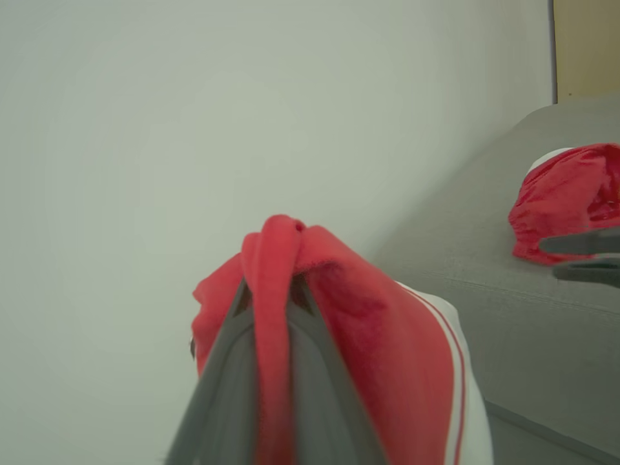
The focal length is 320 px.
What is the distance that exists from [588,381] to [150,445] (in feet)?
2.025

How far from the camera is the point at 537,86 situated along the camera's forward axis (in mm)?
1403

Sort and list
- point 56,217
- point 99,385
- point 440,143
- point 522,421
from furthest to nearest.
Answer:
point 440,143 > point 522,421 > point 99,385 > point 56,217

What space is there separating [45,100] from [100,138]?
0.072 meters

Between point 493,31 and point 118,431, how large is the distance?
1.481 meters

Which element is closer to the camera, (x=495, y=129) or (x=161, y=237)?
(x=161, y=237)

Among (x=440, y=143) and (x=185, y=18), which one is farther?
(x=440, y=143)

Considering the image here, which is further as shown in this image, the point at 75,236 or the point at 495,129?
the point at 495,129

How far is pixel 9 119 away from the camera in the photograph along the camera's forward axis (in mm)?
312

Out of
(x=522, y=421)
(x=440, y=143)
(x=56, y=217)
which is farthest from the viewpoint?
(x=440, y=143)

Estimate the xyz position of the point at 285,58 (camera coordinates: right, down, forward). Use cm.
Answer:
(-4.3, -30.8, 54.5)

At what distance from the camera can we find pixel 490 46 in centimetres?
107.6

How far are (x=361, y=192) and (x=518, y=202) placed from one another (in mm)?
339

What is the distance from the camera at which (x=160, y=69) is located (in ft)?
1.351

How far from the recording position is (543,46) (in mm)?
1398

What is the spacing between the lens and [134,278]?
435 millimetres

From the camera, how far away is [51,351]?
0.375m

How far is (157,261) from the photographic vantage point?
0.455 metres

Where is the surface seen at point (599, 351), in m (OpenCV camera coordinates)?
(0.330, 0.136, 0.378)

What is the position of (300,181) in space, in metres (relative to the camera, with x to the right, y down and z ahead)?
(-0.019, -0.100, 0.619)

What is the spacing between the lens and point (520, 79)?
4.210 feet

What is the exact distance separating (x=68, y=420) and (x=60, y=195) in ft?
1.024

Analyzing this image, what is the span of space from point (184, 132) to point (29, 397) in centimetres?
41.5
